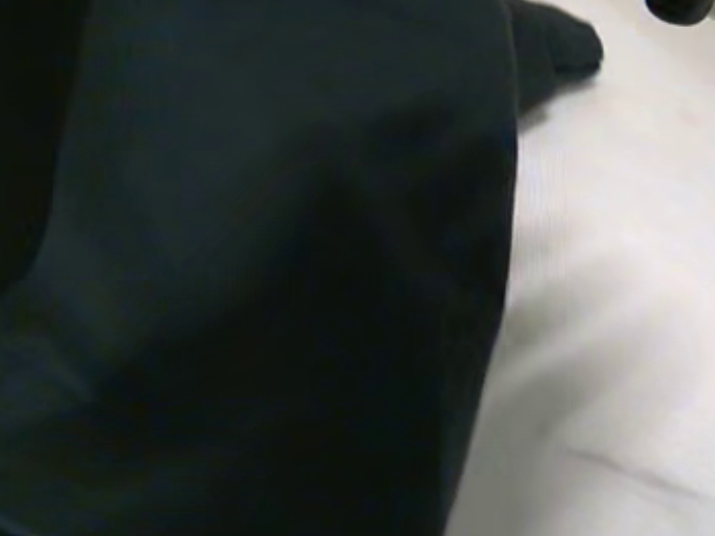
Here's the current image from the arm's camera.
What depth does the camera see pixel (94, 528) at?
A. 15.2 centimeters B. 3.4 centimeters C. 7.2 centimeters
A
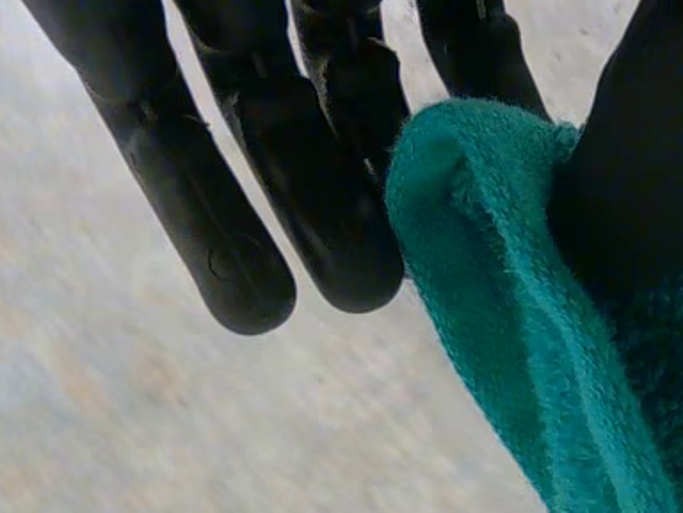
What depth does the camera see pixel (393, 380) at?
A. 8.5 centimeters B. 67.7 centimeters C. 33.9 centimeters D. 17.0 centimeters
B
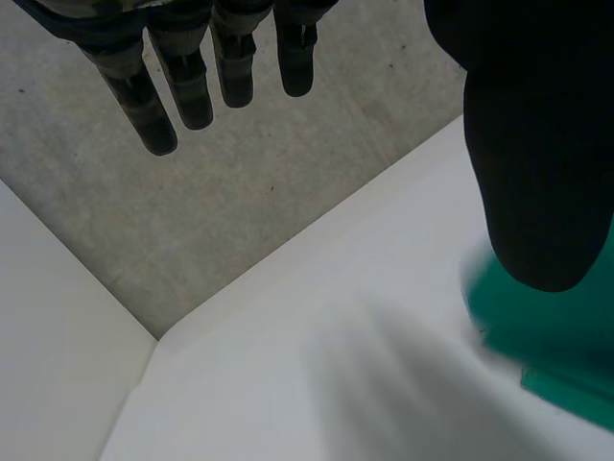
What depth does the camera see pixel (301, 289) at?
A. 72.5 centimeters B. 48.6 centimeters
B
